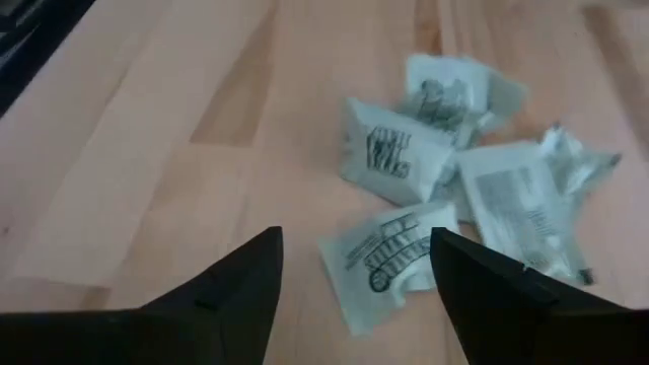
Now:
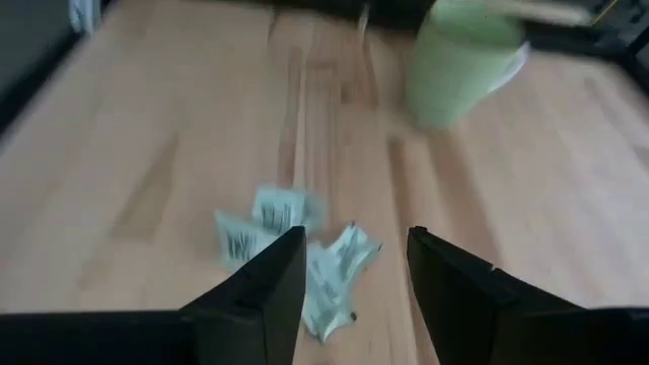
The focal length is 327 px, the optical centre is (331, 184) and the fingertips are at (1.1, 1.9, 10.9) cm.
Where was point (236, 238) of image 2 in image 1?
[378, 136]
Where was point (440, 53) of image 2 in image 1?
out of view
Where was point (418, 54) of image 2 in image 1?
out of view
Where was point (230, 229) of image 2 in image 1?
[369, 123]
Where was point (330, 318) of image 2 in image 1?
[540, 266]
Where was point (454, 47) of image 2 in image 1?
out of view
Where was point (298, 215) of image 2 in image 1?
[481, 97]
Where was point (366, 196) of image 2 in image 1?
[566, 87]
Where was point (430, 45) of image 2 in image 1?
out of view
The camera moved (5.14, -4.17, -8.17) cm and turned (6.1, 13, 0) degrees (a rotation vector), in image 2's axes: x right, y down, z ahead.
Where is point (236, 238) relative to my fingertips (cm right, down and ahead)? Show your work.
Match in image 1: (378, 136)
Lens distortion: small
Corrected for the turn = (378, 136) rotated by (-6.1, -13, 0) degrees = (303, 171)
Disparity in x = 303 - 236 = 67 px
Pixels from centre = 303 - 331 = -28 px
Depth = (focal length · move right - pixels from centre · move ahead) / disparity = (327 · 5.14 - (-28) · (-8.17)) / 67 = (1680.78 - 228.76) / 67 = 1452.02 / 67 = 21.7 cm
Right of the camera = (x - centre x) · depth / focal length = (236 - 331) · 21.7 / 327 = -6.3 cm
Down from the camera = (y - centre y) · depth / focal length = (238 - 184) · 21.7 / 327 = 3.6 cm
Offset = (right, down, depth) - fingertips = (-6.3, 3.6, 21.7) - (1.1, 1.9, 10.9) = (-7.4, 1.7, 10.8) cm
Would the fingertips close on that exact spot? no
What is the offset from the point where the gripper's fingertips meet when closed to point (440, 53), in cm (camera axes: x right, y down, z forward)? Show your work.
Match in image 1: out of view, so can't triangulate
Estimated depth ≈ 28.3 cm
Right of the camera ≈ 9.6 cm
Down from the camera ≈ -11.5 cm
Offset = (right, down, depth) - fingertips = (9.6, -11.5, 28.3) - (1.1, 1.9, 10.9) = (8.5, -13.4, 17.4) cm
Would the fingertips close on that exact spot? no
